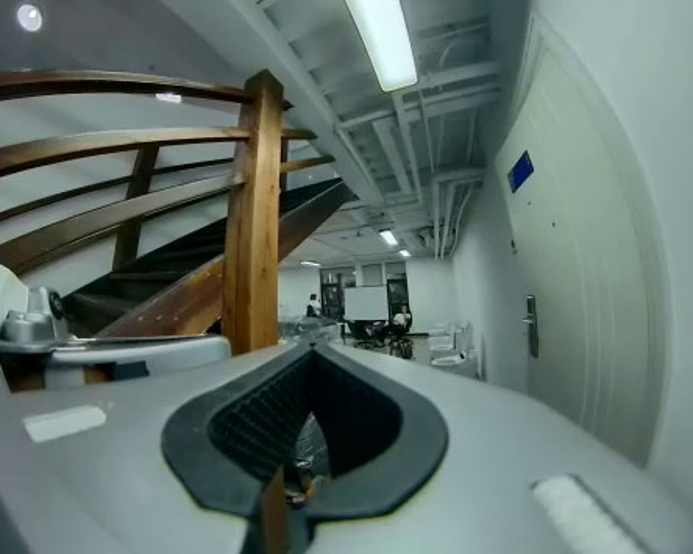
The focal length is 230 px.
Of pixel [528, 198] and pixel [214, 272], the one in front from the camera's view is pixel [214, 272].
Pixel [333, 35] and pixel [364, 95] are 20.1 inches apart.
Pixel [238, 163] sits 31.2 inches from the camera.
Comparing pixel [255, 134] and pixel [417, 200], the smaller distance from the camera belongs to pixel [255, 134].
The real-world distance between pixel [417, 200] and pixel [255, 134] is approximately 87.5 inches.
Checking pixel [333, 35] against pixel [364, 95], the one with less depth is pixel [333, 35].
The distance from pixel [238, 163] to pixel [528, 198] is 54.7 inches.
